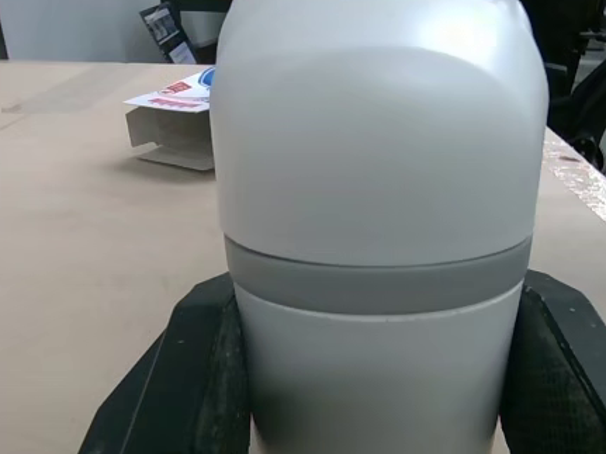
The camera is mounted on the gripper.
Can you tell how far point (x=345, y=197) is from the camera (centimetres)?
Approx. 6.1 cm.
What distance is point (x=234, y=222) from the camera at (centimetres)?
Approx. 7.0 cm.
How far is point (x=284, y=269) to point (x=557, y=415) (centimetres)?
Approx. 3.6 cm.
If I'm looking through this camera, how far away is point (x=557, y=415) (centimetres)?
Approx. 6.2 cm.
Are the camera and point (x=404, y=363) separated by more than 3 cm?
Yes.
